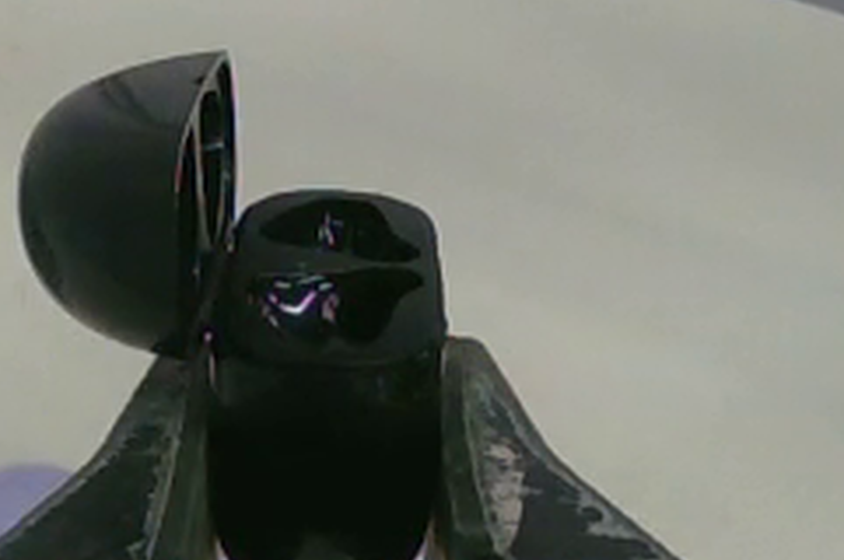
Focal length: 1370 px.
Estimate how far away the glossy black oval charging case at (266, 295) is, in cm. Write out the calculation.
Actual size ≈ 4.9 cm
Edge pixels: (119, 74), (423, 532)
Apparent size = √((423 − 119)² + (532 − 74)²) = 550 px
Depth = focal length × actual size / apparent size = 1370 × 4.9 / 550 = 12.2 cm
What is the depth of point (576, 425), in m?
0.470
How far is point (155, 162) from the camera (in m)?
0.115
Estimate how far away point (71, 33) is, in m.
0.625
